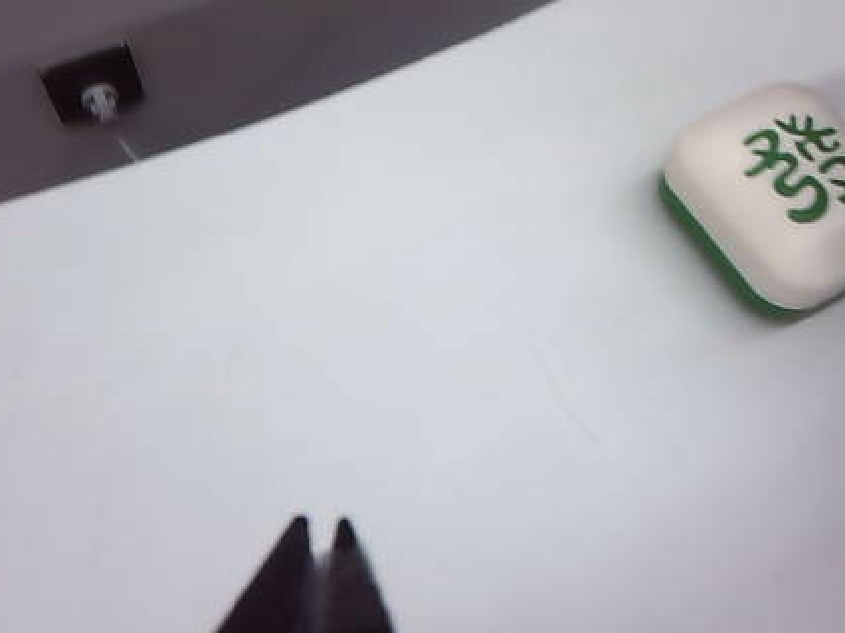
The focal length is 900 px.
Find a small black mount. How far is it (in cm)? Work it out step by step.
Pixel: (95, 86)
Opposite edges: (53, 102), (138, 74)
Size in pixels = sqrt((138 - 53)^2 + (102 - 74)^2) = 89 px
Real size ≈ 8.6 cm
Depth = focal length * real size / size in pixels = 900 * 8.6 / 89 = 87.0 cm
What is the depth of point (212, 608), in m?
0.377
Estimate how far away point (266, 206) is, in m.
0.479
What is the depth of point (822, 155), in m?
0.439
